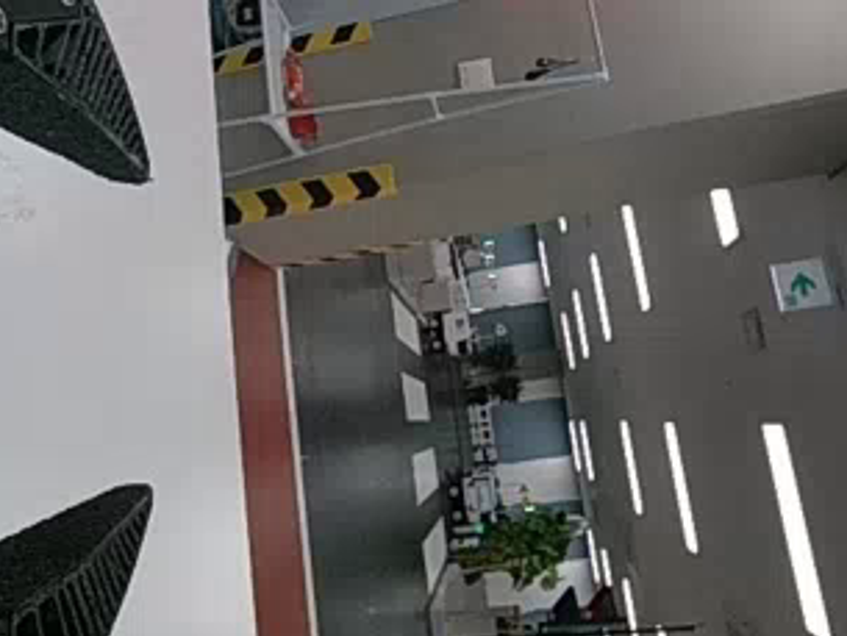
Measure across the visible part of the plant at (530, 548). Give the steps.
Physical size: about 98.2 cm
Endpoints: (487, 535), (561, 558)
Apparent size = sqrt((561 - 487)^2 + (558 - 535)^2) = 77 px
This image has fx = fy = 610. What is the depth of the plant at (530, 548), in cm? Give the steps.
Distance from the camera = focal length * physical size / apparent size = 610 * 98.2 / 77 = 777.9 cm
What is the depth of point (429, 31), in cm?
237.4
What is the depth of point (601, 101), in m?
2.181
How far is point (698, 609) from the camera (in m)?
6.049
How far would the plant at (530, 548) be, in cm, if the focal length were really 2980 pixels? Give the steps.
Distance from the camera = focal length * physical size / apparent size = 2980 * 98.2 / 77 = 3800.5 cm
